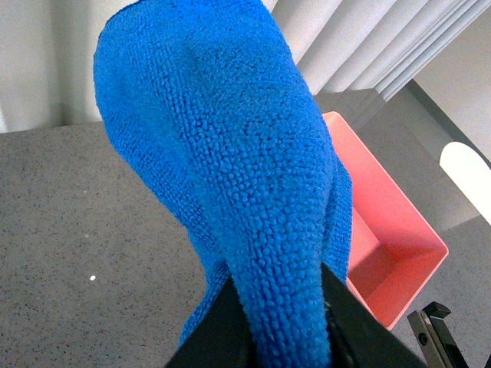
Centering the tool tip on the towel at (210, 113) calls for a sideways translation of 1.9 cm left.
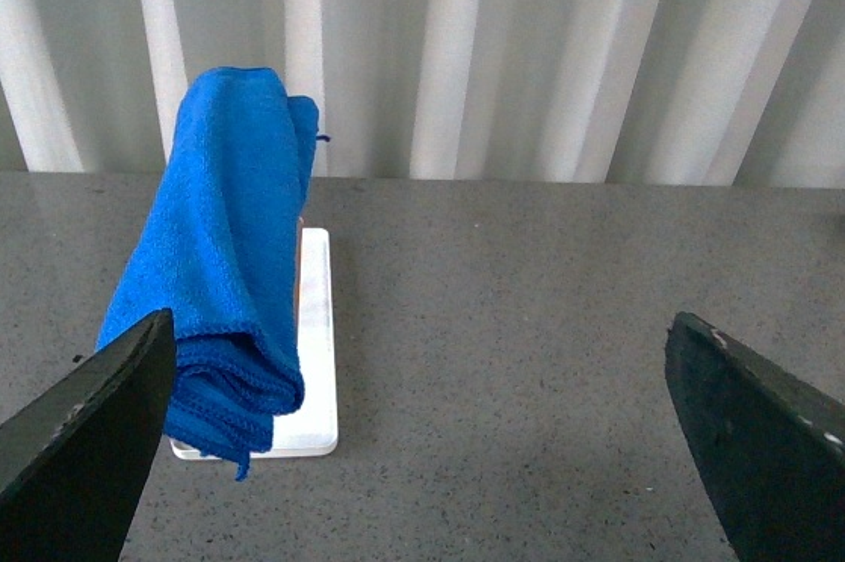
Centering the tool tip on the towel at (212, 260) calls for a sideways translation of 7.6 cm left.
